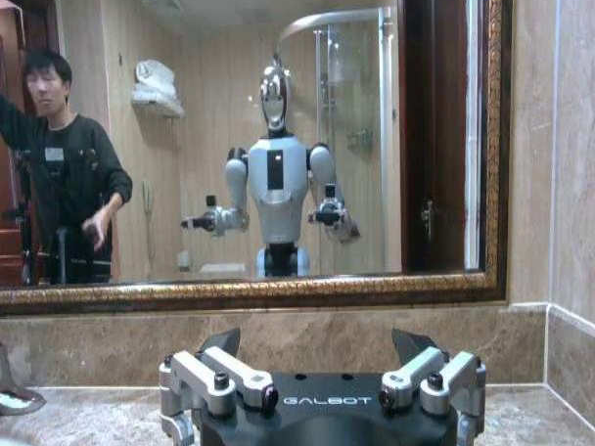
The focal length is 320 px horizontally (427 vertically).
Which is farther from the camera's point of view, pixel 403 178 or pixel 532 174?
pixel 403 178

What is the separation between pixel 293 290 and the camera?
65.8 centimetres

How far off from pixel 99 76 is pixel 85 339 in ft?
3.07

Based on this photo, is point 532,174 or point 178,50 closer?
point 532,174

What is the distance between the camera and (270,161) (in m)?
1.02

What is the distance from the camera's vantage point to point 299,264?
42.40 inches

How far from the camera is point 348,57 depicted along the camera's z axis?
1428 mm

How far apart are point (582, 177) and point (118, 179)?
1270 millimetres

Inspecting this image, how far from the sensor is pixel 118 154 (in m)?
1.37

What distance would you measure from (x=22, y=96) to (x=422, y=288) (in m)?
1.40

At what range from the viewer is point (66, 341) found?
0.72 m

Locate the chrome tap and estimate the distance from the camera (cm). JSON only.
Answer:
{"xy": [2, 385], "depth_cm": 63.8}

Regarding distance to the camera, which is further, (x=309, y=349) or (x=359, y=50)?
(x=359, y=50)

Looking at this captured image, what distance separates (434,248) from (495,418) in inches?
18.09

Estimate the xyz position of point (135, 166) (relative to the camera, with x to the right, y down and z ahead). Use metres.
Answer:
(-0.743, -0.193, 1.459)

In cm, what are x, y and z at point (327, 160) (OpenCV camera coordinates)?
(9.1, -14.3, 98.2)

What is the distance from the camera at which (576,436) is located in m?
0.49

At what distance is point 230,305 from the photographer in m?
0.68
